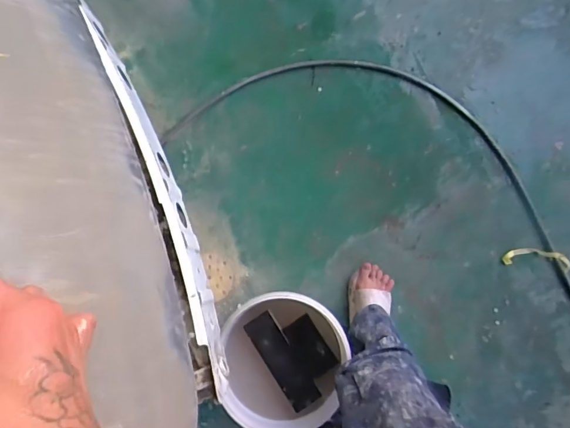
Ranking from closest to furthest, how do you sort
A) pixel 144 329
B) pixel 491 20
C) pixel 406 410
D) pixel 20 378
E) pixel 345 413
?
pixel 20 378 < pixel 144 329 < pixel 406 410 < pixel 345 413 < pixel 491 20

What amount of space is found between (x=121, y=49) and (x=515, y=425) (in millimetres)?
1581

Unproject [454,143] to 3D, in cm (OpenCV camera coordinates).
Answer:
(49.7, -20.8, 129.4)

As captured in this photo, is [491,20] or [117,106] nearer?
[117,106]

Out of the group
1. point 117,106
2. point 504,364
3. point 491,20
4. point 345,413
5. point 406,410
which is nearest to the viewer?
point 117,106

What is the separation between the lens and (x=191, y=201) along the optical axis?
1301 millimetres

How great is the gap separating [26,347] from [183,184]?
110.4cm

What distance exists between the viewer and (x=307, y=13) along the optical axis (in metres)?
1.37

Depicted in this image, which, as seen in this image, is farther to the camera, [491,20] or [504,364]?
[491,20]

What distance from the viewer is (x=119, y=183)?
410mm

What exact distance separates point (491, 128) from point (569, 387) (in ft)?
2.50

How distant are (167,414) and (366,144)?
1064 mm

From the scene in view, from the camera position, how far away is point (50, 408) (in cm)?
20.9

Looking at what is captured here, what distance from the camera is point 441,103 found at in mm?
1297

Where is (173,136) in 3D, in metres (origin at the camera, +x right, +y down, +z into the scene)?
(-0.329, -0.230, 1.338)

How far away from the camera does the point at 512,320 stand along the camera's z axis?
120.8 centimetres

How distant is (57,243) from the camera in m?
0.33

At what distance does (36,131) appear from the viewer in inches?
13.50

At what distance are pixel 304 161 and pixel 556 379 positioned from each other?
94.6 cm

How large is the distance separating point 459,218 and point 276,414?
725 millimetres

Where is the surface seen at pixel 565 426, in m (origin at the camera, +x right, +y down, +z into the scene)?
(0.773, 0.585, 1.199)

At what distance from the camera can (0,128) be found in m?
0.32

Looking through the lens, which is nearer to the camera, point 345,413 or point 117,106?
point 117,106
